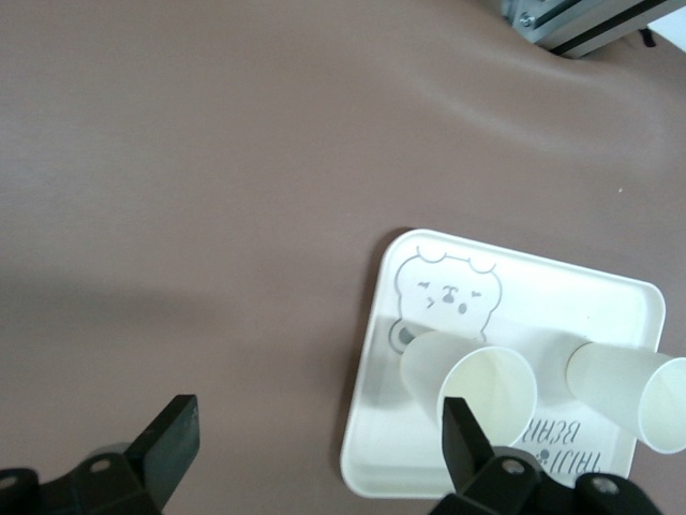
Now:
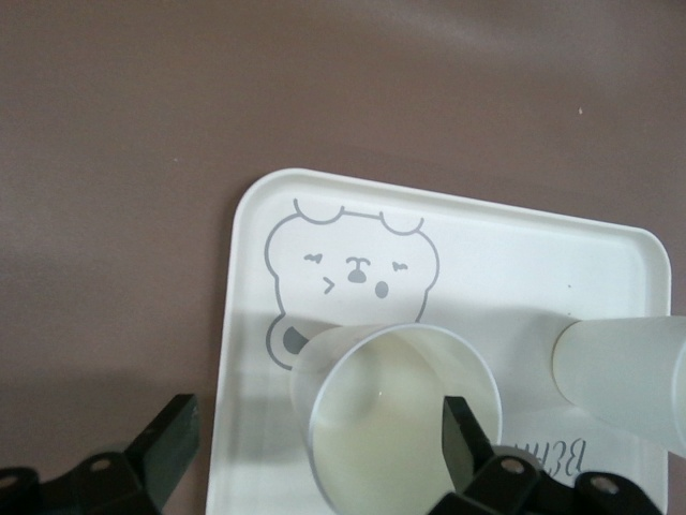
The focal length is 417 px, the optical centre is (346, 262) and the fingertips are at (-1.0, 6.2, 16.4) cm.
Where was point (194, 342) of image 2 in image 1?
[347, 332]
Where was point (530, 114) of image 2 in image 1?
[582, 191]
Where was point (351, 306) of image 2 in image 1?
[442, 317]
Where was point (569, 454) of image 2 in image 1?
[567, 430]
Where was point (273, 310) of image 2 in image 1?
[395, 315]
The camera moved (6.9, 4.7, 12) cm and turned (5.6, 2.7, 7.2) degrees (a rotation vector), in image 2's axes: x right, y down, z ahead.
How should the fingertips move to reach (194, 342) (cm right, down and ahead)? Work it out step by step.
In image 1: (347, 332)
Lens distortion: small
With the camera's turn undone = (347, 332) rotated by (-5.6, -2.7, -7.2) degrees = (339, 375)
Disparity in x = 339 - 194 = 145 px
Pixels from centre = 339 - 346 = -7 px
Depth = (focal length * move right - pixels from centre * move ahead) / disparity = (417 * 6.9 - (-7) * 12) / 145 = (2877.3 - (-84)) / 145 = 2961.3 / 145 = 20.4 cm
Right of the camera = (x - centre x) * depth / focal length = (194 - 346) * 20.4 / 417 = -7.4 cm
Down from the camera = (y - centre y) * depth / focal length = (342 - 262) * 20.4 / 417 = 3.9 cm
Offset = (right, down, depth) - fingertips = (-7.4, 3.9, 20.4) - (-1.0, 6.2, 16.4) = (-6.4, -2.3, 4.0) cm
Between the fingers? no
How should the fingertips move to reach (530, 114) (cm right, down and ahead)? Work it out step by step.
In image 1: (582, 191)
Lens distortion: small
With the camera's turn undone = (582, 191) rotated by (-5.6, -2.7, -7.2) degrees = (546, 207)
Disparity in y = 207 - 114 = 93 px
Pixels from centre = 207 - 262 = -55 px
Depth = (focal length * move down - pixels from centre * move ahead) / disparity = (417 * 4.7 - (-55) * 12) / 93 = (1959.9 - (-660)) / 93 = 2619.9 / 93 = 28.2 cm
Right of the camera = (x - centre x) * depth / focal length = (530 - 346) * 28.2 / 417 = 12.4 cm
Down from the camera = (y - centre y) * depth / focal length = (114 - 262) * 28.2 / 417 = -10.0 cm
Offset = (right, down, depth) - fingertips = (12.4, -10.0, 28.2) - (-1.0, 6.2, 16.4) = (13.4, -16.2, 11.8) cm
Between the fingers? no
